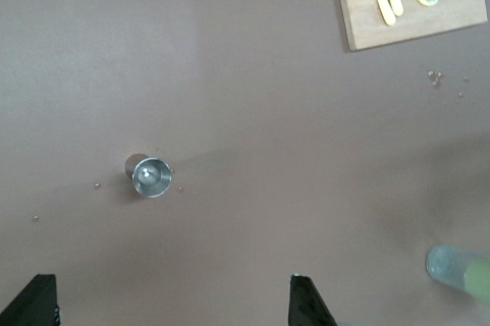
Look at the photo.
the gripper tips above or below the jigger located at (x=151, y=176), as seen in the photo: Below.
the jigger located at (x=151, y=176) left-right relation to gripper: Left.
